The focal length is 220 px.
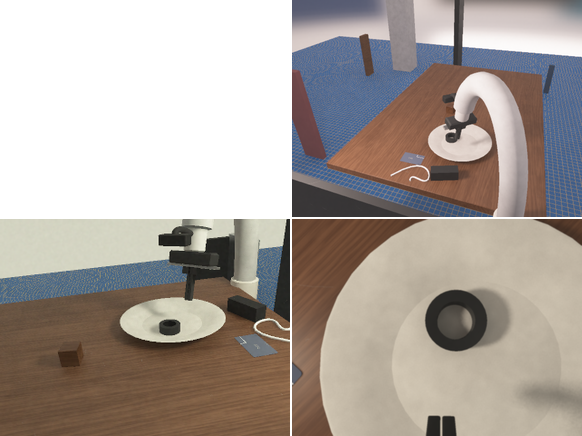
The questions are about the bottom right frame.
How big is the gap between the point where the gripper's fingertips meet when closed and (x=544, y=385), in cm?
10.9

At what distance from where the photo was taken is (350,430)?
0.181 m

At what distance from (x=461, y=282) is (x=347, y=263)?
0.363 ft

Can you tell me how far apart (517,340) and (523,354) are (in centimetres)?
1.4

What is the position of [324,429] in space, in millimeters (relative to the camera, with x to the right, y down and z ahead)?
(-105, 95, 201)

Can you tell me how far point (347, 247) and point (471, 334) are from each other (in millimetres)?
145

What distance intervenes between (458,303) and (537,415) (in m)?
0.122

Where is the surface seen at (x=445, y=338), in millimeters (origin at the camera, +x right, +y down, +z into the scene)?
(7, 9, 179)

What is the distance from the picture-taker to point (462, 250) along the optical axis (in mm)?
193

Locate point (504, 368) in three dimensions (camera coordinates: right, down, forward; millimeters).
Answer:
(61, 38, 195)

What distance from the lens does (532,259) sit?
0.190 meters

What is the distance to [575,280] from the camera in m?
0.186

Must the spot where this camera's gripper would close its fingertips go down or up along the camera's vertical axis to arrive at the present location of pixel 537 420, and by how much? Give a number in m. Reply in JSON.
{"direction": "down", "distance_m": 0.021}

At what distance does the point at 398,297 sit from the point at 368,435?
12.2 cm

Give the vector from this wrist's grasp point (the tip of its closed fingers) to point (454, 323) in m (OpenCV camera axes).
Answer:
(0.014, -0.066, 0.060)

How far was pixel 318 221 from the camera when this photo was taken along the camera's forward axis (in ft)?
0.692

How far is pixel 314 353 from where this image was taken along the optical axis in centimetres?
20.4

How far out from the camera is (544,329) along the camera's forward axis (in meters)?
0.196

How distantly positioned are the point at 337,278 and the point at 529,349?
192 mm

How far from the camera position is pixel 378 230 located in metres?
0.209

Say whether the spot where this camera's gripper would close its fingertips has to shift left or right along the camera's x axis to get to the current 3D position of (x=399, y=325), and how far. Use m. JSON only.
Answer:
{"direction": "left", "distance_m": 0.037}

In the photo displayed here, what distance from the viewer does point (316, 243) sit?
0.688ft
